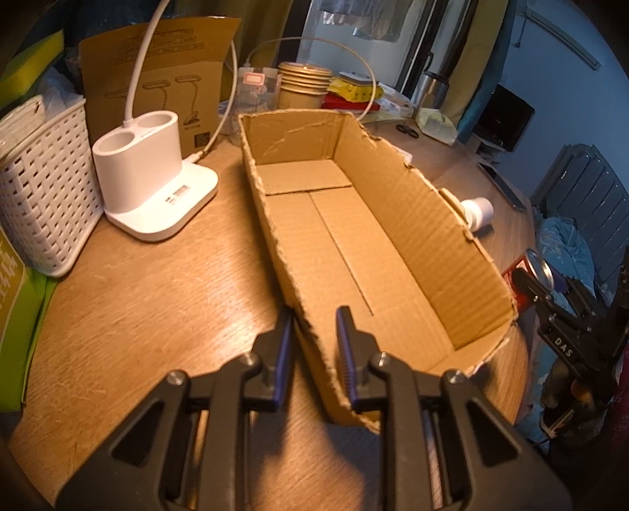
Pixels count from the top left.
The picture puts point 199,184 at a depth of 201 mm.
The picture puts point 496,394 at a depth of 140 mm.
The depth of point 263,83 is 218 mm.
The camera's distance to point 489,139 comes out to 1060 mm.
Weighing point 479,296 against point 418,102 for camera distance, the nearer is point 479,296.
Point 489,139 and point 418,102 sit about 977 mm from each other.
